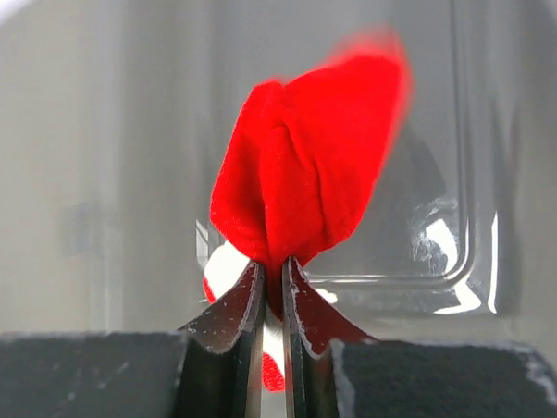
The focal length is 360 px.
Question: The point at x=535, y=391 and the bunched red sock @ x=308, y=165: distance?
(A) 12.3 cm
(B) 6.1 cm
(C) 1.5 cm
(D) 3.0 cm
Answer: A

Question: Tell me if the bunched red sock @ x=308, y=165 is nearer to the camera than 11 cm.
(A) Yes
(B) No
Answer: B

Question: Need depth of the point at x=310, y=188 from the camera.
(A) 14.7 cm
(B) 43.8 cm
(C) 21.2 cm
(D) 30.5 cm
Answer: A

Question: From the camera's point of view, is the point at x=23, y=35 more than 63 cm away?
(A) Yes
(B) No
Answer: B

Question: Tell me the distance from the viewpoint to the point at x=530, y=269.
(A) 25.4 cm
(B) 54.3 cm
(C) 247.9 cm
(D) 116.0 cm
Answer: A

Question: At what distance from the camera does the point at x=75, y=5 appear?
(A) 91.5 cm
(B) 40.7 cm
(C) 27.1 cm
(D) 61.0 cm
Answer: B

